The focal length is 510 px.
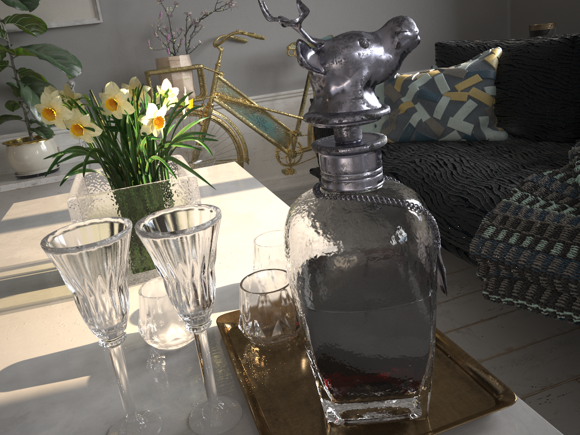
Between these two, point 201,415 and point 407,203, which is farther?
point 201,415

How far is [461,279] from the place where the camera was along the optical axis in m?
1.83

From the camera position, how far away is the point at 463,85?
6.57ft

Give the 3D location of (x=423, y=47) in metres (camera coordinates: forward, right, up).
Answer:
(3.24, 0.86, 1.10)

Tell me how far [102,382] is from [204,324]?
0.71 feet

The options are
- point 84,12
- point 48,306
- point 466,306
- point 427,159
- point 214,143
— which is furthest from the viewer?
point 214,143

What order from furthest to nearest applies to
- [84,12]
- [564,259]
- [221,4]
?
1. [221,4]
2. [84,12]
3. [564,259]

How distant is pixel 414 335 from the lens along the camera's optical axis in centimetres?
47

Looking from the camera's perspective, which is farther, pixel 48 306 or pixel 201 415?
pixel 48 306

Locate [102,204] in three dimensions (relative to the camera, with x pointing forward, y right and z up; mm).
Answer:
(836, -306, 22)

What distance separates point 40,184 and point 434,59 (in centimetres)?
247

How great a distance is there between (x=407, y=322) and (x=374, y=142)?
0.16m

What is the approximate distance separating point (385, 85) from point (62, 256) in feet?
6.48

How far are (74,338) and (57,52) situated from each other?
2062 mm

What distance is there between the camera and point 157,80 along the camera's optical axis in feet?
9.17

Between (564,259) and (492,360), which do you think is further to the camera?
(492,360)

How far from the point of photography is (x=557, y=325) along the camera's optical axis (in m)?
1.51

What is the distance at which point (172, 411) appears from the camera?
578 millimetres

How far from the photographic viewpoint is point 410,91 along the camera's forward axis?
6.91ft

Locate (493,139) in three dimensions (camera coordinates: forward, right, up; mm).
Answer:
(1992, 798, 307)

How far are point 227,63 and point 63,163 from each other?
106 centimetres

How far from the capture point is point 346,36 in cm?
43

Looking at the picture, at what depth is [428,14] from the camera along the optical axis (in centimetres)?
319
